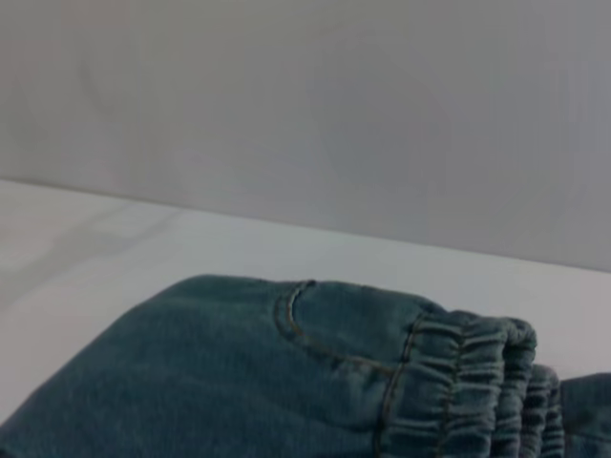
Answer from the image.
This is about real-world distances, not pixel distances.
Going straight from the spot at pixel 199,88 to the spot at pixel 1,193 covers 33.9 cm.
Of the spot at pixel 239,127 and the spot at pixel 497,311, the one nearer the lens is the spot at pixel 497,311.
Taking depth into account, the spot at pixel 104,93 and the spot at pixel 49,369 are 28.6 cm apart.
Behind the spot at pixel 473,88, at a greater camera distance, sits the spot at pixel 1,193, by 31.6 cm.
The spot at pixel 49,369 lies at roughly 36.9 cm from the camera.
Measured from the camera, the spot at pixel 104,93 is 55.2 cm away.
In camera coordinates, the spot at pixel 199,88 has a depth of 48.5 cm.
